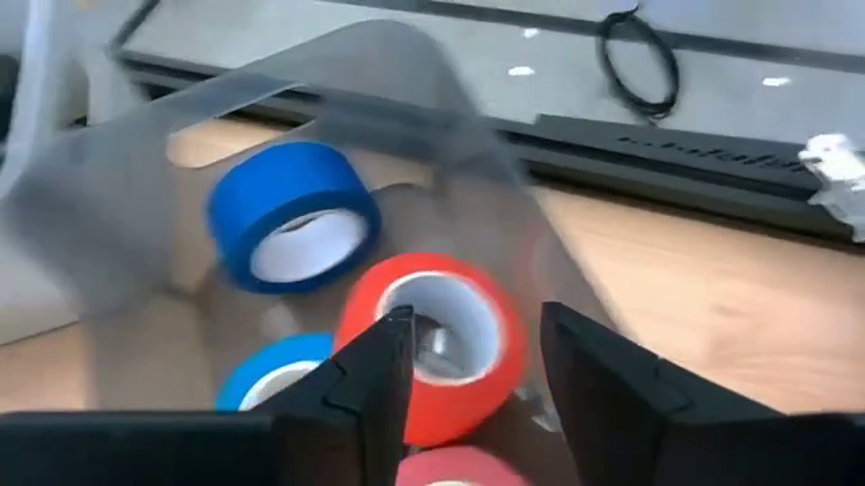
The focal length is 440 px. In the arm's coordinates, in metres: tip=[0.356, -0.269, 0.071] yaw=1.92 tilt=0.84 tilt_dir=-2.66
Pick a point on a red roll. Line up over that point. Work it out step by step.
Red roll: pixel (453, 339)
Spot straight below the gripper: (481, 354)
Gap right in the picture ≈ -0.009 m
Gap up in the picture ≈ 0.008 m
Picture right, in the arm's axes = (cos(yaw), sin(yaw)) = (cos(1.92), sin(1.92)) = (-0.342, 0.940)
Picture up, in the arm's axes = (-sin(yaw), cos(yaw)) = (-0.940, -0.342)
Move = gap right * picture right + gap up * picture up = -0.009 * (-0.342, 0.940) + 0.008 * (-0.940, -0.342) = (-0.004, -0.011) m
New position = tip + move = (0.356, -0.269) + (-0.004, -0.011) = (0.352, -0.280) m
Distance to move = sqrt((-0.004)^2 + (-0.011)^2) = 0.012 m
Lined up before the move (within 0.02 m)? 0.012 < 0.02, so yes
